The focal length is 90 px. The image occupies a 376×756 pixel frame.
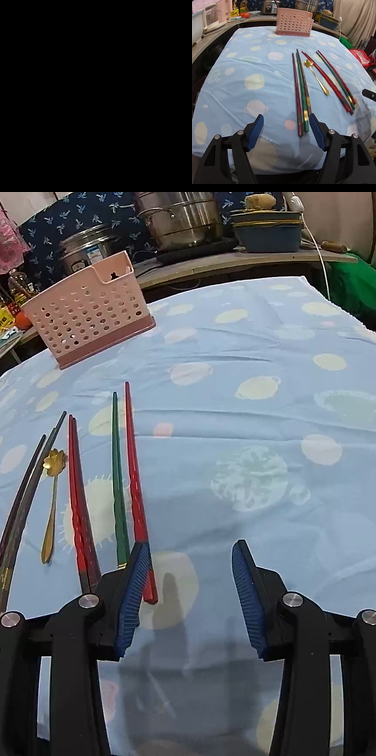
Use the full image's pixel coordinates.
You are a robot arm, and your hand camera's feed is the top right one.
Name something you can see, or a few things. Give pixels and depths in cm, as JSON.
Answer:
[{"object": "blue dotted tablecloth", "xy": [252, 63], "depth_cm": 21.8}, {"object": "gold spoon", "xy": [315, 77], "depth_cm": 21.0}, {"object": "pink perforated holder", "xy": [293, 24], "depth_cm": 32.5}]

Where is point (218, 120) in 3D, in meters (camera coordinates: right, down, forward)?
(-0.126, 0.055, 0.126)

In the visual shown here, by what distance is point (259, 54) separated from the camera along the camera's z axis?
24.6cm

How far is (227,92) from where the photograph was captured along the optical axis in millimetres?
163

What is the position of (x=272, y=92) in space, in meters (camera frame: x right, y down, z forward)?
(-0.022, 0.002, 0.173)

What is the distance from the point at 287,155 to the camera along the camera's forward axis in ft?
0.36

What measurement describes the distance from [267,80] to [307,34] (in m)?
0.38

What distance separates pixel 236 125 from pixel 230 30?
657 millimetres

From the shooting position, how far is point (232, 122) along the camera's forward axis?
5.11 inches

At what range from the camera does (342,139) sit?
0.202ft

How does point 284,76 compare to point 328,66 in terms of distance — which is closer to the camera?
point 284,76

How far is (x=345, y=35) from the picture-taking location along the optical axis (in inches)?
25.95

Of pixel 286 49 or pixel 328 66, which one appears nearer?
pixel 328 66

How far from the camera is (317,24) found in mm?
670

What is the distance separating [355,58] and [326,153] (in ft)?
1.71

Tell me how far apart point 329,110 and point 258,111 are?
5.53 inches

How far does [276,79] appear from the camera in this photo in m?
0.19

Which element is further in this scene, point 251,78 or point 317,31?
point 317,31
